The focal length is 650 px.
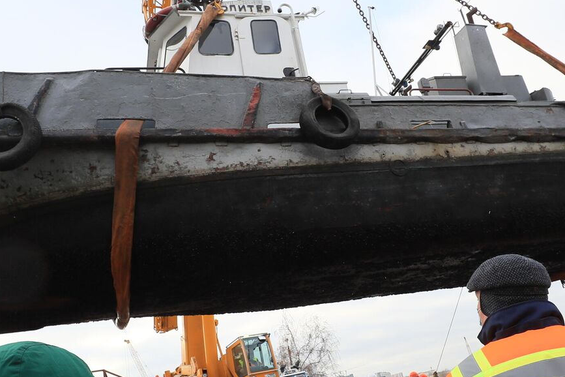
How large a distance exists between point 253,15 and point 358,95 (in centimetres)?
191

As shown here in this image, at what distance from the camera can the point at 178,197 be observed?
364 centimetres

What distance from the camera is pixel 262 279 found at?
4079 mm

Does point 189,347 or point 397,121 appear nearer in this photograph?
point 397,121

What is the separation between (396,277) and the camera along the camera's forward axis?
183 inches

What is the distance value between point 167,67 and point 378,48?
8.67 feet

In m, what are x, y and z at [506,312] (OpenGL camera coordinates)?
(0.59, -0.33, -1.70)

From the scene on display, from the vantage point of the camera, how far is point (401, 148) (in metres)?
4.09

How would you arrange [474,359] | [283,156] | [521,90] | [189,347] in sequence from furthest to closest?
[189,347] > [521,90] > [283,156] > [474,359]

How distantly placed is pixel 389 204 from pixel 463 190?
21.0 inches

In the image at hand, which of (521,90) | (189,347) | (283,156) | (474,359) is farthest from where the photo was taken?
(189,347)

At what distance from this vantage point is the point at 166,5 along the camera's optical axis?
7579 millimetres

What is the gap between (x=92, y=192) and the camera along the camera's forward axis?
11.6 feet

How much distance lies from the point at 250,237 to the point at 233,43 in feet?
8.32

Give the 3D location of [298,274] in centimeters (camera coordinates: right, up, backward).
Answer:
(11, -55, -411)

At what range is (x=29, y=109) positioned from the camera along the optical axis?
3648 millimetres

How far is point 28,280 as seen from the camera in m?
3.65

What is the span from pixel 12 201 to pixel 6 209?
0.19 feet

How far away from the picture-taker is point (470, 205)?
4.12 meters

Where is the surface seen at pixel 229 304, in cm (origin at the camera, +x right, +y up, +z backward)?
(-37, -82, -455)

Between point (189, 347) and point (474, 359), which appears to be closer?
point (474, 359)

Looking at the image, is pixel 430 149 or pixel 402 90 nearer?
pixel 430 149

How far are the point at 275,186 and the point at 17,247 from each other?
58.5 inches
